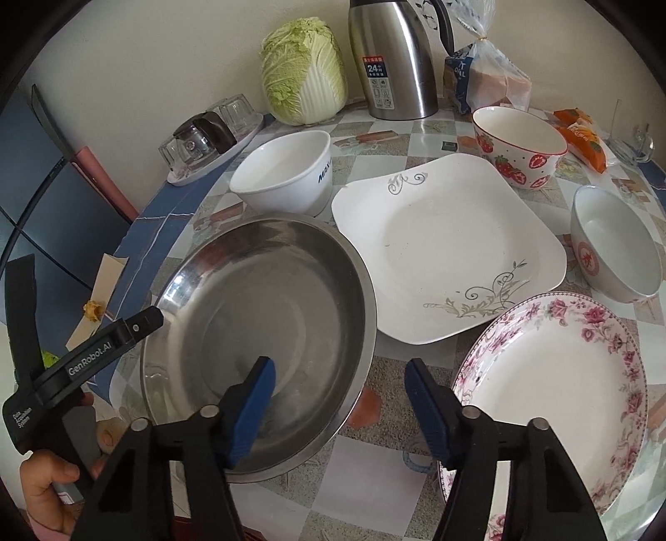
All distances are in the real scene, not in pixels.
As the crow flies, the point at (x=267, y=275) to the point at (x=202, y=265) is 8.1 centimetres.
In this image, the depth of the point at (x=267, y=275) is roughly 23.9 centimetres.
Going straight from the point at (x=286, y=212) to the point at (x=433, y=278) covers 14.3 centimetres.
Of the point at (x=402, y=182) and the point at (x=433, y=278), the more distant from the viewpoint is the point at (x=402, y=182).
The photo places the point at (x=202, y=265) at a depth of 24.8 centimetres.
